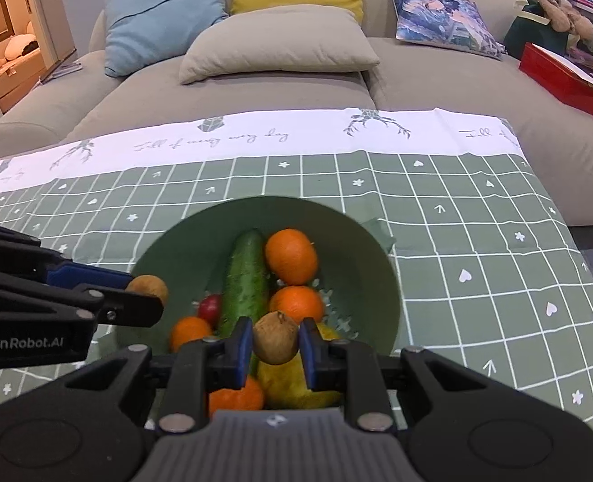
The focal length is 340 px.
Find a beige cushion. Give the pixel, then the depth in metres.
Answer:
(277, 47), 0.634 metres

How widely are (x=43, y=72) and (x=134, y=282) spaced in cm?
400.0

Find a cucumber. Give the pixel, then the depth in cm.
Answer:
(246, 283), 25.1 cm

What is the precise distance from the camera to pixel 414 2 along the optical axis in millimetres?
792

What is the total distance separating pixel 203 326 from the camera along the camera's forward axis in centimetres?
24.5

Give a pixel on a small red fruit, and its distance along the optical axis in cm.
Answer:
(210,307), 26.8 cm

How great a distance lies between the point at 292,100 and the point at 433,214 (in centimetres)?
36.7

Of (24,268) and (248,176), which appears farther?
(248,176)

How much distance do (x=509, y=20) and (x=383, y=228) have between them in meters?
1.188

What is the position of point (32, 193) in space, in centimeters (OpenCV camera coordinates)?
(-47.6, -8.9, 47.0)

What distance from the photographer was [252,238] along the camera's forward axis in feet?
0.910

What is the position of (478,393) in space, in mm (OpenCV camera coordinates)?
(41, 33, 61)

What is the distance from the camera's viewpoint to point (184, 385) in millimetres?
70

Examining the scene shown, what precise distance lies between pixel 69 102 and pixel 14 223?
490mm

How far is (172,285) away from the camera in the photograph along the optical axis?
10.34 inches

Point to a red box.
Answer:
[561,78]

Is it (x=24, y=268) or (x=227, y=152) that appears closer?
(x=24, y=268)

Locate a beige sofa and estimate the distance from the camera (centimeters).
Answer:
[236, 90], 63.4 centimeters

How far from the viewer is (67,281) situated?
14.7 centimetres

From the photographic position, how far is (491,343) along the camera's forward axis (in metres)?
0.253

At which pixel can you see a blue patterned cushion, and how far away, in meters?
(444, 20), 0.761 meters

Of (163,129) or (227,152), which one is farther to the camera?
(163,129)

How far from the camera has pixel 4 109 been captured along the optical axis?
209.7 centimetres
